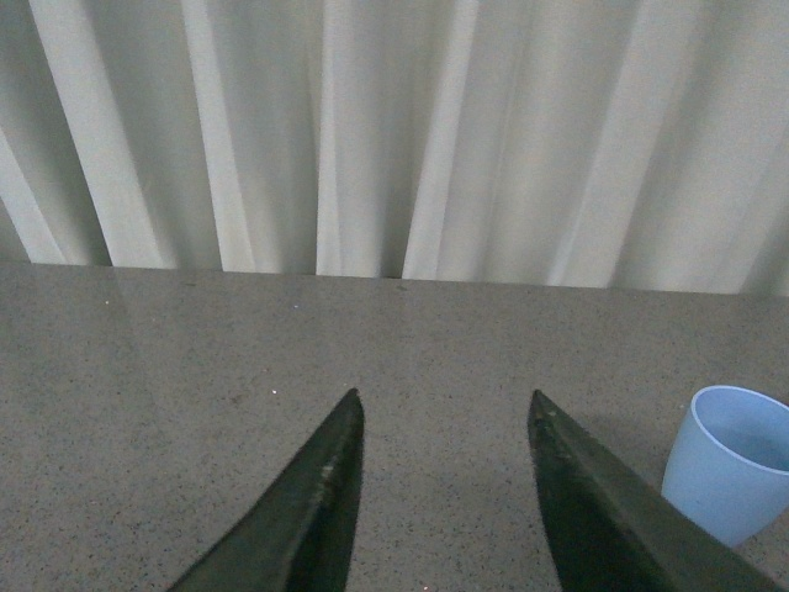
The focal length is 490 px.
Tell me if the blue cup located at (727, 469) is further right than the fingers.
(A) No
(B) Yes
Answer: B
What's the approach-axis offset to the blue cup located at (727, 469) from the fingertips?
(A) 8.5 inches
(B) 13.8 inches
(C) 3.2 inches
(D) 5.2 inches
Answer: D
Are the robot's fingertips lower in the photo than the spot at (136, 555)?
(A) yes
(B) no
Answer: B
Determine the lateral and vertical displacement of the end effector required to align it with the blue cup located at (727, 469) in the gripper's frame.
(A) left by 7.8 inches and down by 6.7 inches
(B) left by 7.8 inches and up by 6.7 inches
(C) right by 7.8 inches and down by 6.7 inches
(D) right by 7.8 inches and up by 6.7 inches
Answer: C
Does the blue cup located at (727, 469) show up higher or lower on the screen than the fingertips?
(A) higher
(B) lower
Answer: B
